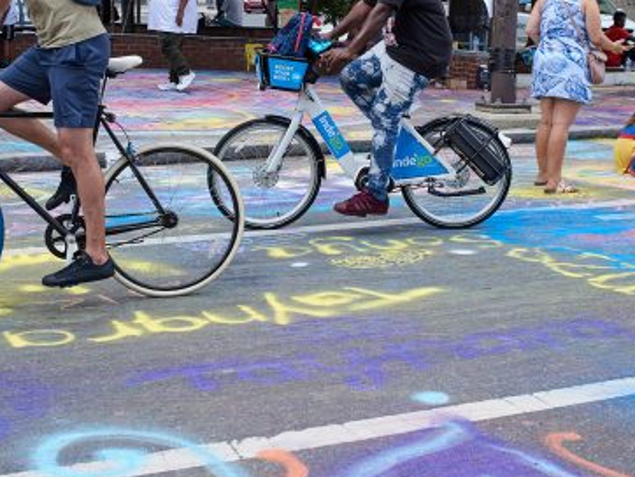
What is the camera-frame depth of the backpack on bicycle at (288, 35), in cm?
693.8
